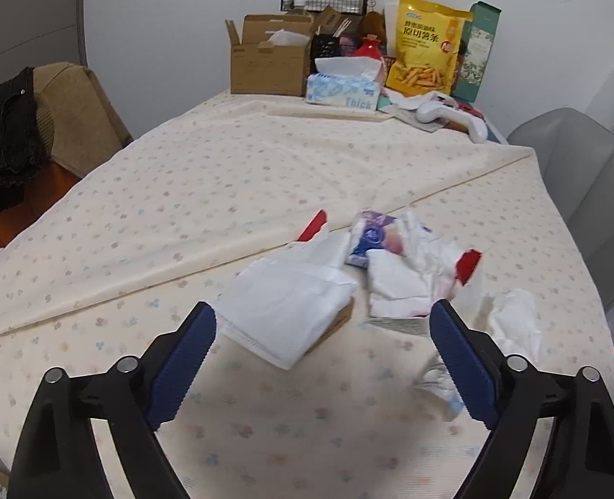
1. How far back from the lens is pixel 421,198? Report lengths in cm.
32.9 centimetres
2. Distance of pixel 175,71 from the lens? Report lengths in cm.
99.4 centimetres
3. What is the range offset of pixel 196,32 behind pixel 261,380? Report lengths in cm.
68.9 centimetres
